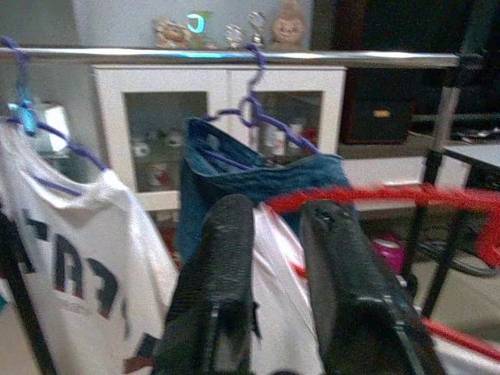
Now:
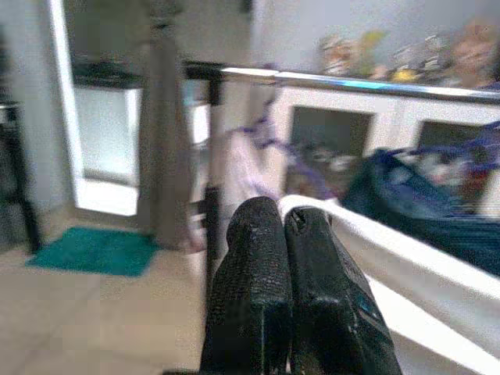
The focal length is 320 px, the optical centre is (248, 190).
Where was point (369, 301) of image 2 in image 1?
on the gripper
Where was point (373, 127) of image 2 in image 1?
[211, 104]
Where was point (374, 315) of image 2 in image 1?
on the gripper
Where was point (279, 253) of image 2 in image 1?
on the gripper
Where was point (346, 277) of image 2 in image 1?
on the gripper
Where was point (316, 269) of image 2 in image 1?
on the gripper
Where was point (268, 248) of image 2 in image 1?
on the gripper
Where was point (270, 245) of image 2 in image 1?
on the gripper
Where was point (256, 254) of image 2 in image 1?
on the gripper
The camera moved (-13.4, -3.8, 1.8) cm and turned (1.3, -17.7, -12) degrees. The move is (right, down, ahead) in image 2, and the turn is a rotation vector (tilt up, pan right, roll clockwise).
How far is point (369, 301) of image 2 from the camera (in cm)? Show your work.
Match in image 1: it moves with the camera, so can't triangulate
Depth ~ 6.4 cm
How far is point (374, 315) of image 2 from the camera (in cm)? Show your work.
Match in image 1: it moves with the camera, so can't triangulate
Depth ~ 6.2 cm
